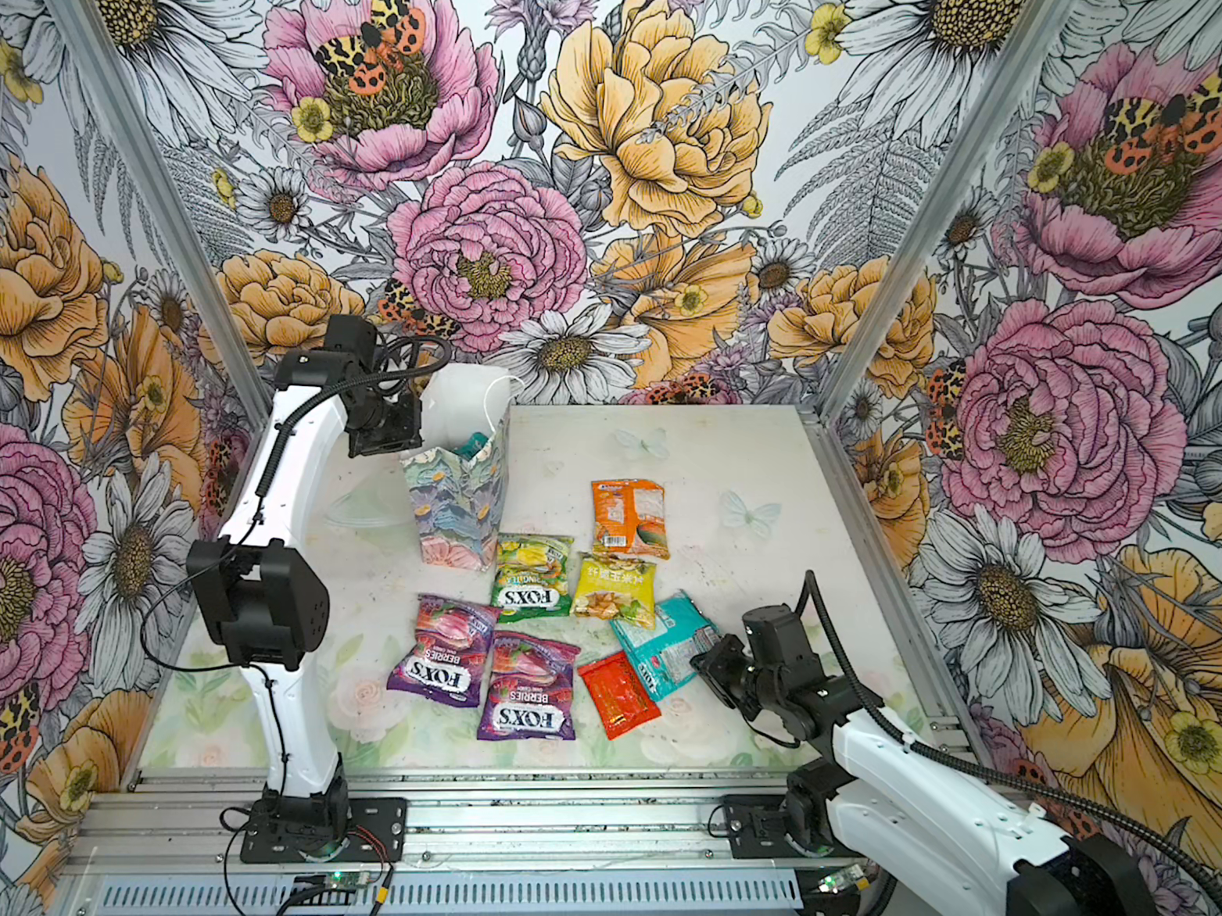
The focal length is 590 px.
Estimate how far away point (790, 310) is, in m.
1.10
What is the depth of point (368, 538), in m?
1.05
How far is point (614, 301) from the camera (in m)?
1.08
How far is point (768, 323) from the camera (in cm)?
112.1
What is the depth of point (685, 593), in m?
0.96
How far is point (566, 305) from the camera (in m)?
1.09
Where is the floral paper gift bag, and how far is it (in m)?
(456, 479), 0.848 m
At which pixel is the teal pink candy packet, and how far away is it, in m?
(465, 455), 0.820 m
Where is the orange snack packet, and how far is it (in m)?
(629, 517), 1.026 m
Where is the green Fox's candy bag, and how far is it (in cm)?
(532, 571), 95.8 cm
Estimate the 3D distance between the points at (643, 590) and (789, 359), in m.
0.59
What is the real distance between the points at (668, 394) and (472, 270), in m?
0.50
